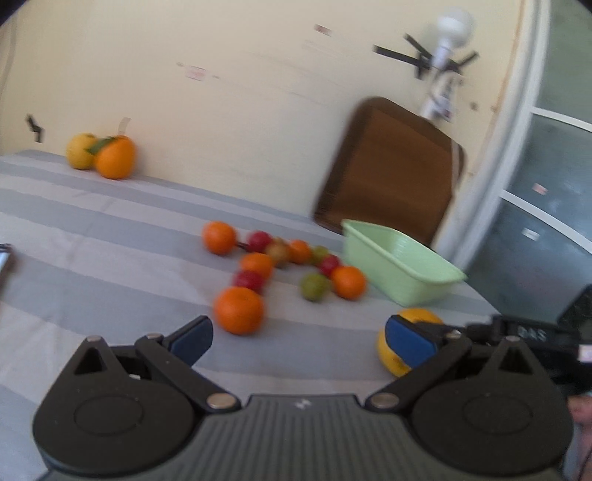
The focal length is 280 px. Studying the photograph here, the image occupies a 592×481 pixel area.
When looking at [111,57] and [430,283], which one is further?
[111,57]

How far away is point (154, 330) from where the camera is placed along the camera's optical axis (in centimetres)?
17.2

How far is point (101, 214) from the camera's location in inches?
10.63

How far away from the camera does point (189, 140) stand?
18.65 inches

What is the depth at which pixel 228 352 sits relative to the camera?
0.185 meters

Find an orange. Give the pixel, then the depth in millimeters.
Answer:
(239, 310), 195 millimeters

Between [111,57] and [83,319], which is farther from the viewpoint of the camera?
[111,57]

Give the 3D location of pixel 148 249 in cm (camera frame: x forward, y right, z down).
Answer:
(25.3, -15.9, -0.5)

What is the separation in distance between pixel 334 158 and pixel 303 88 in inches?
6.43

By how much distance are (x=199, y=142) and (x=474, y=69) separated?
2.413 ft

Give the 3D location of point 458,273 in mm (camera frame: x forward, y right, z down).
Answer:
(404, 257, 31)

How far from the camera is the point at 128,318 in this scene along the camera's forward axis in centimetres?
16.9

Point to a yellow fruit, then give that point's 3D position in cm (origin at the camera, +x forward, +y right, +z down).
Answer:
(80,151), at (33.7, -38.8, -17.9)

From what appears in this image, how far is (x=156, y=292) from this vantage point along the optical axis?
206mm

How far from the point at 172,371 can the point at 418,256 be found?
0.473 m

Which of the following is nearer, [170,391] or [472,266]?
[170,391]

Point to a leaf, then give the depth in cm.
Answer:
[101, 145], 35.0 cm

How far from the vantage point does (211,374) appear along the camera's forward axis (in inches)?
6.38

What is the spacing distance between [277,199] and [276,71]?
0.273 meters

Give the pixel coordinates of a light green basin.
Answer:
(414, 285)

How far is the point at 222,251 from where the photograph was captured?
0.955 feet

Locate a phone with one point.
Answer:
(4, 263)
